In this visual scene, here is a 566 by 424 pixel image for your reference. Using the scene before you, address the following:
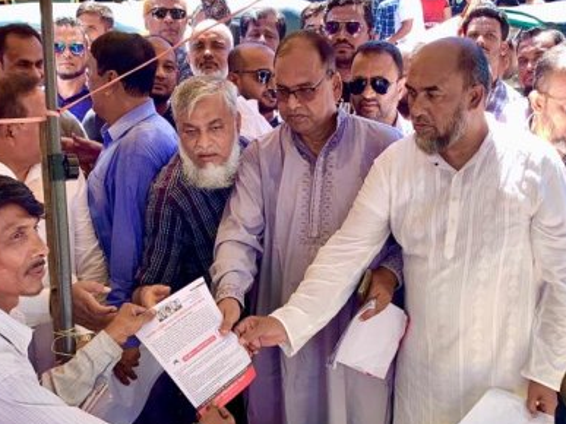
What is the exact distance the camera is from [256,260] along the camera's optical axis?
3100mm

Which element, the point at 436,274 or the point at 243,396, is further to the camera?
the point at 243,396

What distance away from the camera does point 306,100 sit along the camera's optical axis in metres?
2.93

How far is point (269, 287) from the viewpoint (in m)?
3.11

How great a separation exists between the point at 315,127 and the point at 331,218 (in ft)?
1.11

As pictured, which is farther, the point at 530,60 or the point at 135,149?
the point at 530,60

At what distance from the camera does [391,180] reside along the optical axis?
9.04ft

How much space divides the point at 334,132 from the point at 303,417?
110 cm

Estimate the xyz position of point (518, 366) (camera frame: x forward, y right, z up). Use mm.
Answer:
(2761, 806, -529)

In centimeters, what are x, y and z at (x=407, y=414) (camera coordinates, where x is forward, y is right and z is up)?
(291, 45, -73)

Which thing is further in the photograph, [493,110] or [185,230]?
[493,110]

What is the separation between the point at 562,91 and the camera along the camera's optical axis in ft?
10.1

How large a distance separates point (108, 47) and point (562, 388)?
2487 millimetres

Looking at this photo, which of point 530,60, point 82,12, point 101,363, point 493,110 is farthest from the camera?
point 82,12

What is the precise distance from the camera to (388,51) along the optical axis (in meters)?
3.58

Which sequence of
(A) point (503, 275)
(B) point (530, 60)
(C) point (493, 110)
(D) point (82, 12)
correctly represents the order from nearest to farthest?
(A) point (503, 275)
(C) point (493, 110)
(B) point (530, 60)
(D) point (82, 12)

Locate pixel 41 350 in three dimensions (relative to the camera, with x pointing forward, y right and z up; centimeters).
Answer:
(298, -90, -51)

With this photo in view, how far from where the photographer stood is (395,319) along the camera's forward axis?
9.08 ft

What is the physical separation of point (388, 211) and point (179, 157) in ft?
2.77

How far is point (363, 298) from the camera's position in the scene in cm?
289

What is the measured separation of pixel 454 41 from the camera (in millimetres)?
2643

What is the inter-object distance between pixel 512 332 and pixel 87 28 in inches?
200

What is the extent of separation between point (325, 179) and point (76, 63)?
3086 mm
